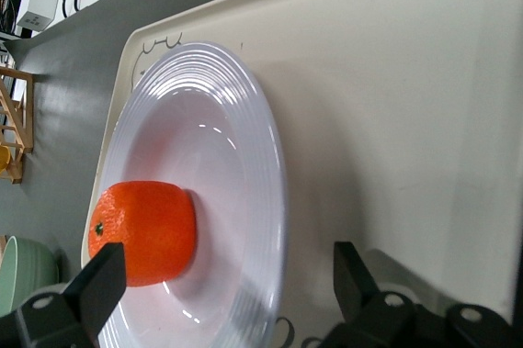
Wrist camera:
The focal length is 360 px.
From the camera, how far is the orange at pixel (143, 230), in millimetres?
211 mm
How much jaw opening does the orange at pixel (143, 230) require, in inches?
2.7 in
